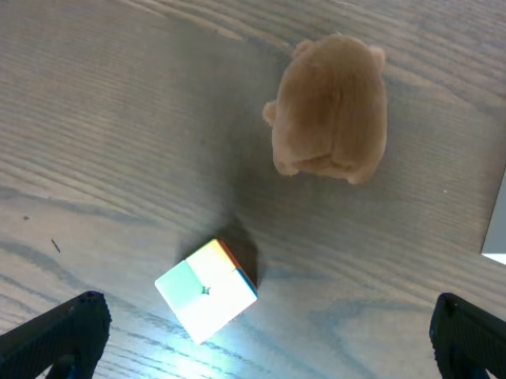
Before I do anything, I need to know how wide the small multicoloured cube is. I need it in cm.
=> 5.0 cm
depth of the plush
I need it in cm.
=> 22.5 cm
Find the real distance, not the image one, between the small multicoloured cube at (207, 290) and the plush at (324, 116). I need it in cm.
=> 13.7 cm
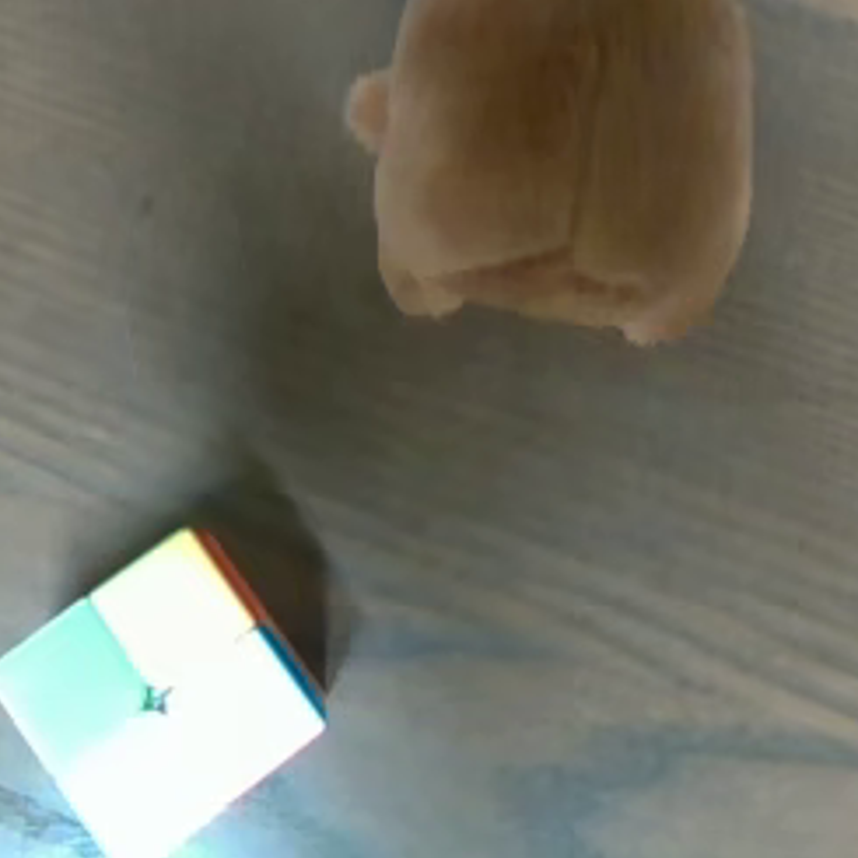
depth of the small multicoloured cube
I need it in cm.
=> 22.4 cm
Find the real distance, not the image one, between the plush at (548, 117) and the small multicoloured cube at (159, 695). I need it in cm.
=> 13.8 cm
